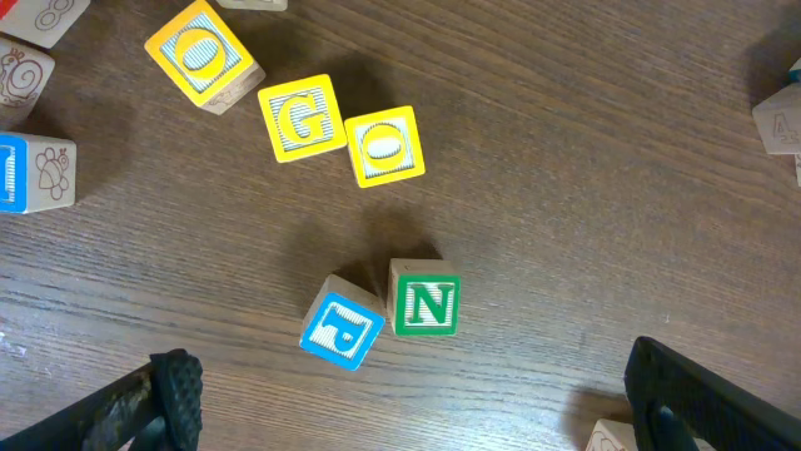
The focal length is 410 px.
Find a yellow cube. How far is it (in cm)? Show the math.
Pixel: (384, 148)
Edge pixels: (377, 113), (392, 180)
Size in the image = sqrt((392 - 377)**2 + (180 - 113)**2) = 69 px
Real size ~ 2.9 cm
Distance = focal length * real size / size in the image = 410 * 2.9 / 69 = 17.2 cm
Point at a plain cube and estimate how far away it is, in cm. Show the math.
Pixel: (38, 157)
Edge pixels: (38, 137), (38, 211)
Size in the image = 211 - 137 = 74 px
Real size ~ 3.0 cm
Distance = focal length * real size / size in the image = 410 * 3.0 / 74 = 16.6 cm
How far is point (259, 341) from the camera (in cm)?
21.3
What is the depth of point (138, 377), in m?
0.074
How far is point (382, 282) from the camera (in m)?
0.216
